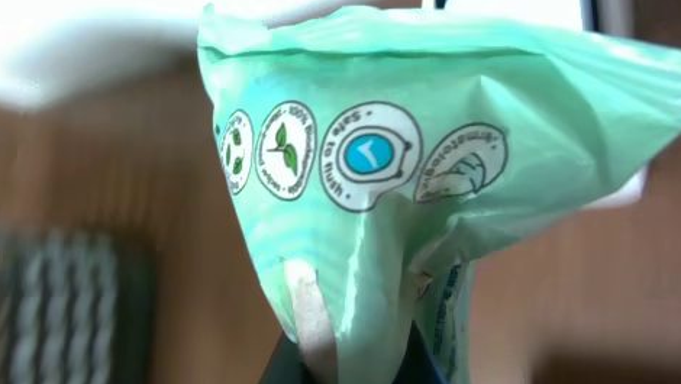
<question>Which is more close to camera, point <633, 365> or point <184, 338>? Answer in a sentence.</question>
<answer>Comparing how far point <633, 365> and point <184, 338> are from the camera, the nearer is point <633, 365>.</answer>
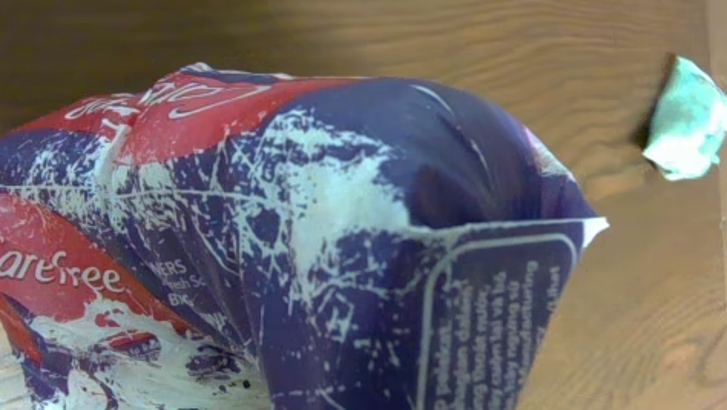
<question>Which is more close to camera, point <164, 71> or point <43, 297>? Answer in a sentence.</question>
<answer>Comparing how far point <164, 71> and point <43, 297> are from the camera, the nearer is point <43, 297>.</answer>
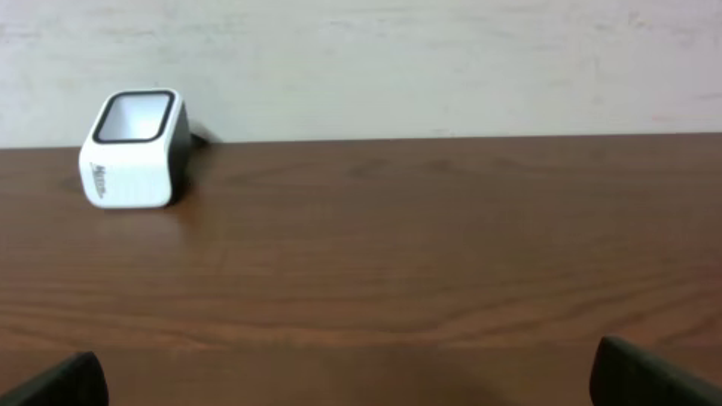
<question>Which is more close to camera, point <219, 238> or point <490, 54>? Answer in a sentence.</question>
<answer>Comparing how far point <219, 238> and point <490, 54> are from the camera, the nearer is point <219, 238>.</answer>
